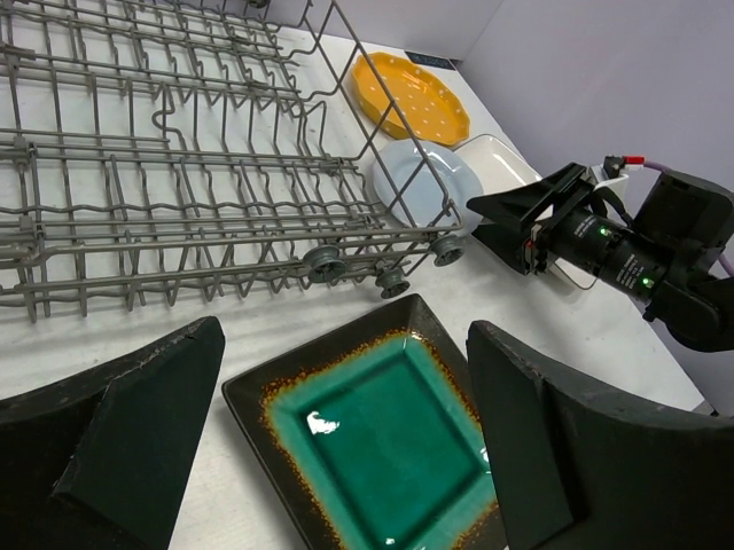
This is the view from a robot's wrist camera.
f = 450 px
* **lateral correction for the dark green-centred square plate at pixel x=384, y=441:** 26 mm to the right.
